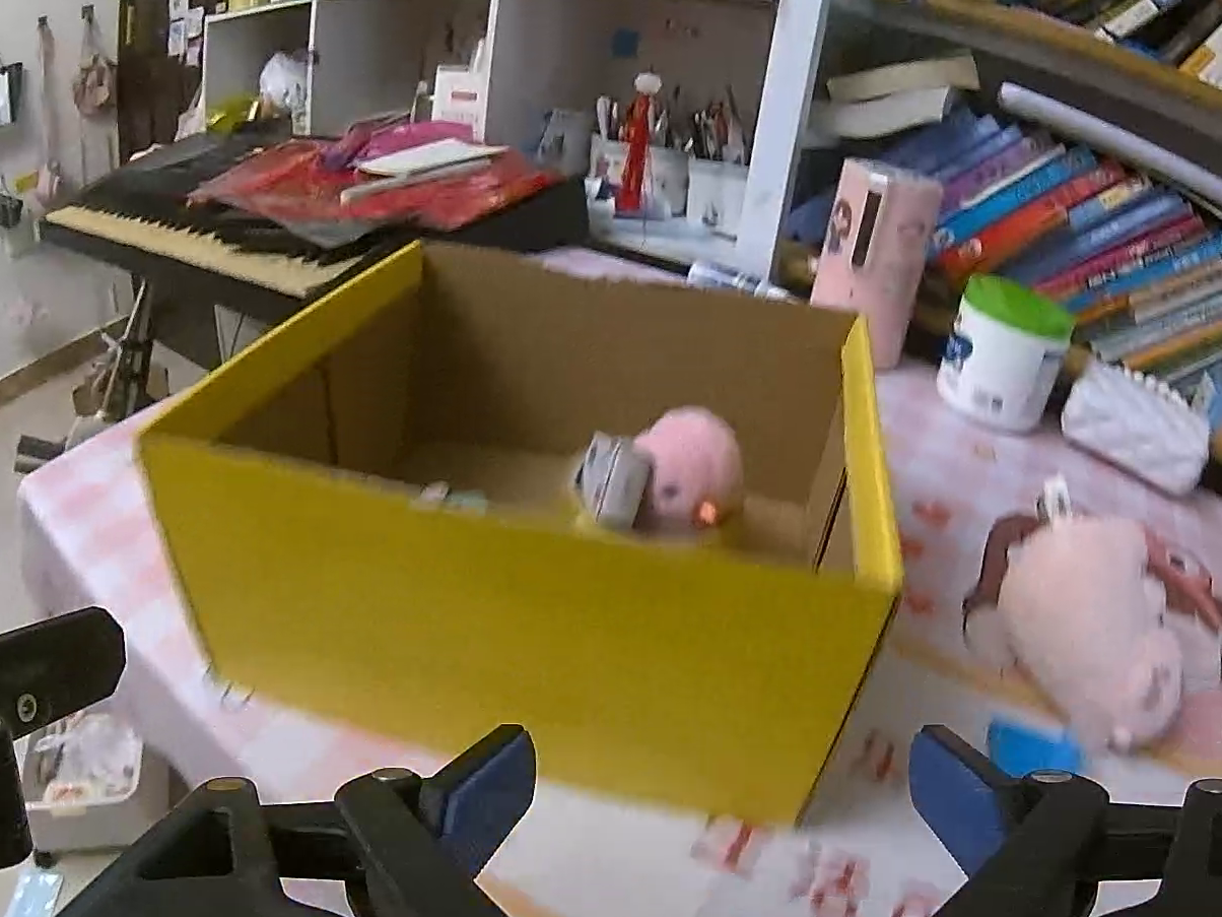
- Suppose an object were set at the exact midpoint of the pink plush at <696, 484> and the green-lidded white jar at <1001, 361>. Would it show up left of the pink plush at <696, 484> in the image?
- no
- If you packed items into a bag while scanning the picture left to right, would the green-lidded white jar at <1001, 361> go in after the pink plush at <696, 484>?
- yes
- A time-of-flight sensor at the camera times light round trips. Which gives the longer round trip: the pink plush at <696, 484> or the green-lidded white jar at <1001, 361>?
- the green-lidded white jar
